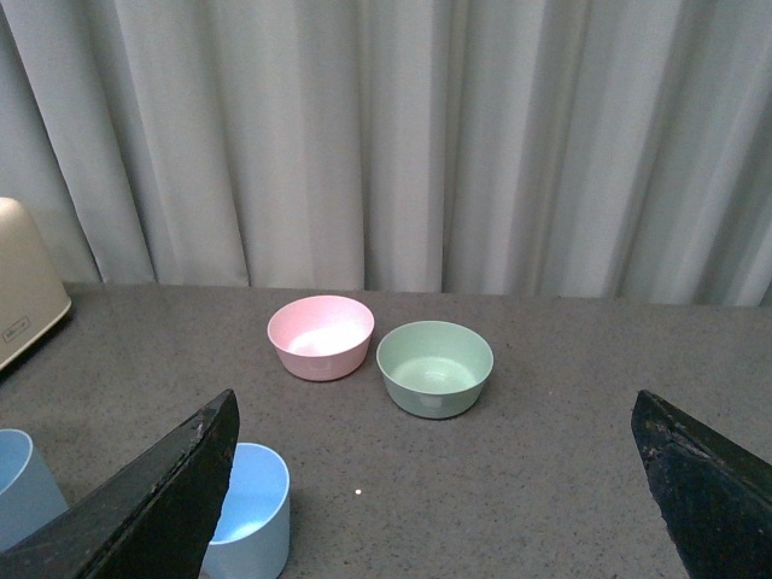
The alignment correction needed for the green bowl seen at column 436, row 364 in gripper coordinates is 0.046 m right and 0.271 m down.
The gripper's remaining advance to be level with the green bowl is 0.356 m.
